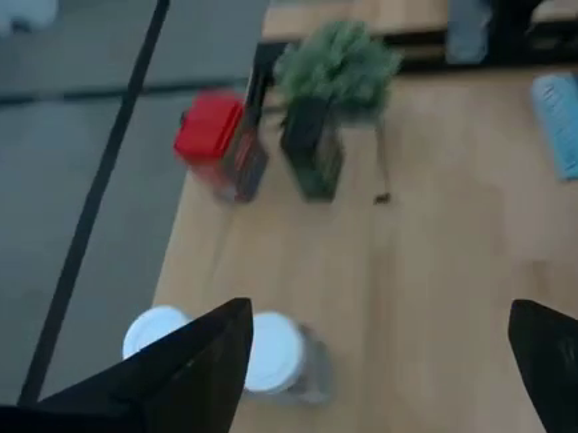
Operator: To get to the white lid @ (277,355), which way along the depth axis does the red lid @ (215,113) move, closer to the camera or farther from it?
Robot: Closer
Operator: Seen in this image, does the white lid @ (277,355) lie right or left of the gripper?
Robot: Left
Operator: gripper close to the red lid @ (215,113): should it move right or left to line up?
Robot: Left
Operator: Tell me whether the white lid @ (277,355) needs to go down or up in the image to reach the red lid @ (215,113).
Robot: Up
